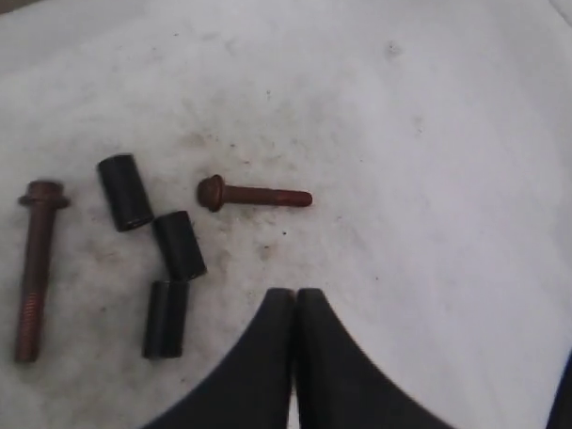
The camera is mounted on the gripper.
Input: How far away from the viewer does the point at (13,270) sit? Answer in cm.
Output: 19.9 cm
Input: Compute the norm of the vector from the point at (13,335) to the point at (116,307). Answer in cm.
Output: 4.1 cm
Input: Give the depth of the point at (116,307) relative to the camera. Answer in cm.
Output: 21.6 cm
